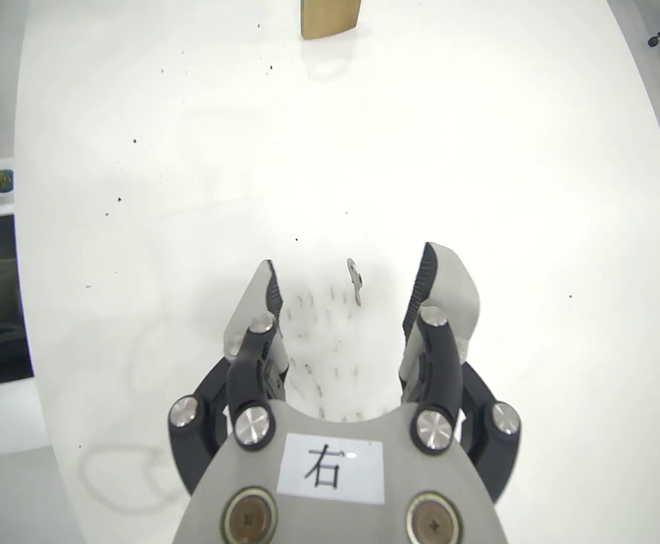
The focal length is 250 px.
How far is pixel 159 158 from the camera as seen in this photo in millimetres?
160

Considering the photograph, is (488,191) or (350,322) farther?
(488,191)

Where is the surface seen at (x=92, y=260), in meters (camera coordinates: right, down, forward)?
(-0.159, 0.002, 0.150)

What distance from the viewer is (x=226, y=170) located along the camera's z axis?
6.45 inches

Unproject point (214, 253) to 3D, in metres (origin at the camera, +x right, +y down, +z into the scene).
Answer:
(-0.077, -0.004, 0.158)

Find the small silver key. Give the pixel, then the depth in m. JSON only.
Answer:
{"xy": [355, 281], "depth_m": 0.163}

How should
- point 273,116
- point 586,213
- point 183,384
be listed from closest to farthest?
point 183,384 → point 273,116 → point 586,213

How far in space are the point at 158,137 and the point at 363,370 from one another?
0.210 metres

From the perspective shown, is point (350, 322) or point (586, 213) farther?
point (586, 213)

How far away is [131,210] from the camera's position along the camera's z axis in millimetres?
155

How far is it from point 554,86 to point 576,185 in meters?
0.094

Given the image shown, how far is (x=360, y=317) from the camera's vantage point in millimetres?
161

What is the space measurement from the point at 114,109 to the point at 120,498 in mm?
265

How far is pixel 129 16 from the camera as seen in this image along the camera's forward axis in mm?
167

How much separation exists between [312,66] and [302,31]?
0.028m

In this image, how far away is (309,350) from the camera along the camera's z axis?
156 millimetres

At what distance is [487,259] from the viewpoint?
17.6 cm

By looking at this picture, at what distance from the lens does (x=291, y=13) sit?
0.593 ft
